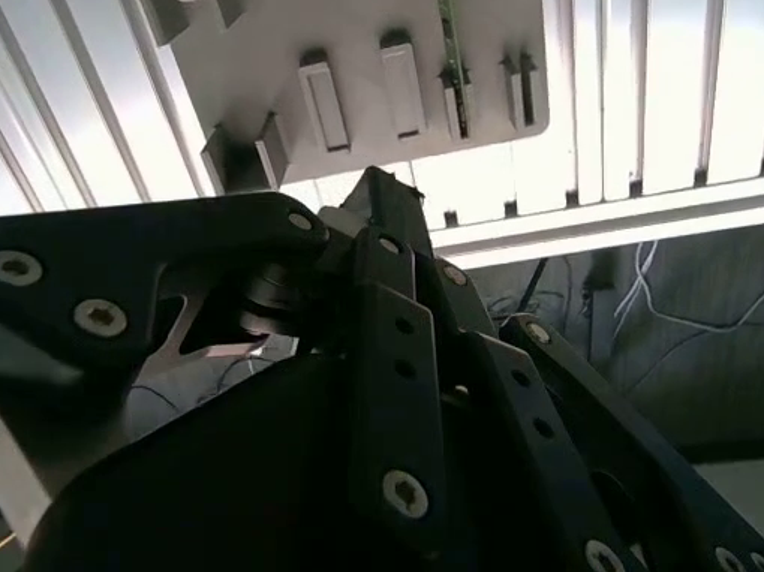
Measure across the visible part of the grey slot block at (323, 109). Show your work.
Physical size ≈ 5.6 cm
Opposite edges: (311, 59), (334, 150)
Size in pixels = √((334 − 311)² + (150 − 59)²) = 94 px
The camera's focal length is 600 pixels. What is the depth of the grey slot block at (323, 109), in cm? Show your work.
Distance from the camera = focal length × physical size / size in pixels = 600 × 5.6 / 94 = 35.7 cm
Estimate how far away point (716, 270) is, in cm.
139.7
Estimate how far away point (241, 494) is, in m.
0.065
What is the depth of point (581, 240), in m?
0.401
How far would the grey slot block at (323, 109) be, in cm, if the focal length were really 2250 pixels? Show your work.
Distance from the camera = focal length × physical size / size in pixels = 2250 × 5.6 / 94 = 134.0 cm
